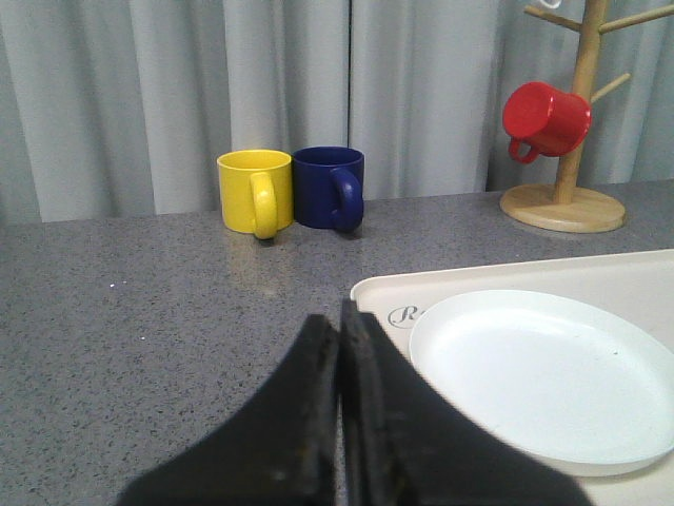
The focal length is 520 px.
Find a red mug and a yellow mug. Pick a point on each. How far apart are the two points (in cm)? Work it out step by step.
Red mug: pixel (546, 118), depth ≈ 55.3 cm
Yellow mug: pixel (256, 176), depth ≈ 57.9 cm
Offset in the image plane ≈ 31.8 cm
Depth offset = 57.9 - 55.3 = 2.6 cm
Distance = √(offset in the image plane² + depth offset²) = √(31.8² + 2.6²) = 31.9 cm
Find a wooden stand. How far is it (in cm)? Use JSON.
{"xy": [565, 208], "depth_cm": 65.3}
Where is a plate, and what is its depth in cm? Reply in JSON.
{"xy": [558, 376], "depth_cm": 37.5}
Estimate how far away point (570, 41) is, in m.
0.682
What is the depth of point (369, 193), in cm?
71.6
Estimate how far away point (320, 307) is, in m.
0.465
